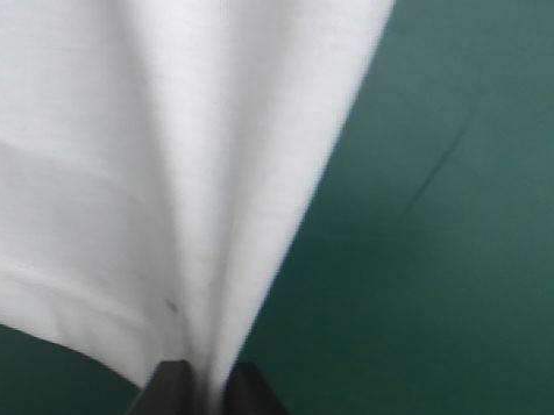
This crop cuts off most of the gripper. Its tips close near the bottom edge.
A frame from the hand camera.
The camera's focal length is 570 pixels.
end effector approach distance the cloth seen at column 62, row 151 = 5.6cm.
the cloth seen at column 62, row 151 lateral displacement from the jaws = Left by 4.0cm.
